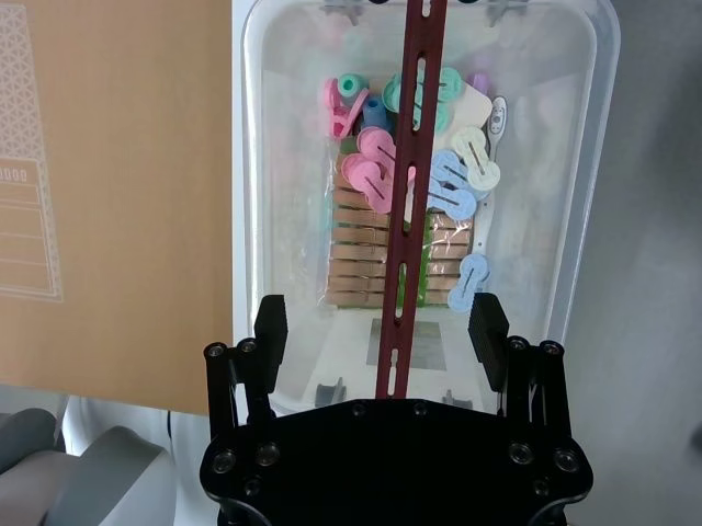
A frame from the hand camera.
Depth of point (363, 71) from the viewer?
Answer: 14.1 inches, roughly.
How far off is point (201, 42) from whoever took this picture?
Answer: Around 16.3 inches.
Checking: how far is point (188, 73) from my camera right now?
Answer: About 16.7 inches.
